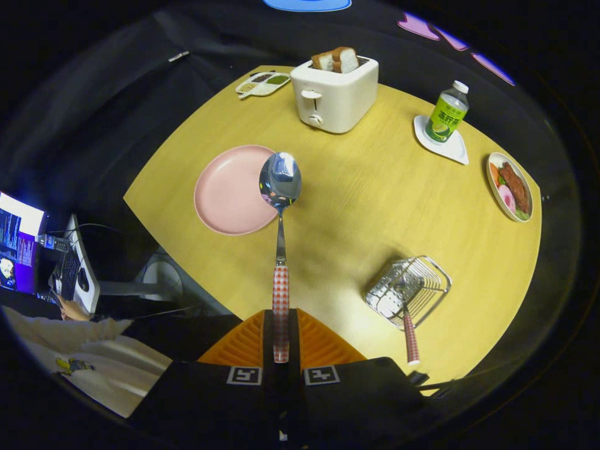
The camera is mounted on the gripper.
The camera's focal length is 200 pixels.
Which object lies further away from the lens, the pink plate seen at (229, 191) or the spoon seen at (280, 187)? The pink plate.
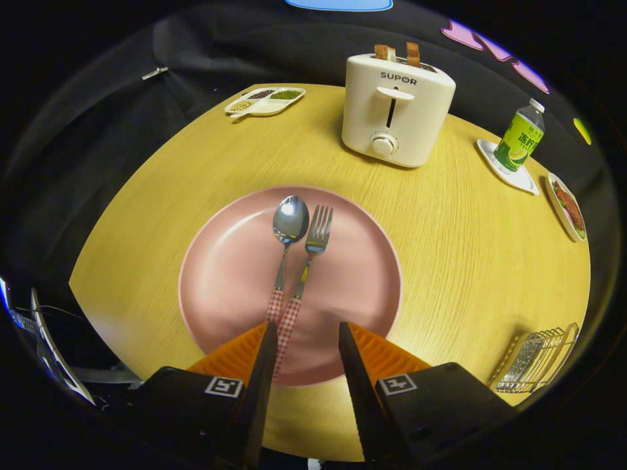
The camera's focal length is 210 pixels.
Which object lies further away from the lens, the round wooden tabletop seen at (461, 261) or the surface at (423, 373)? The round wooden tabletop seen at (461, 261).
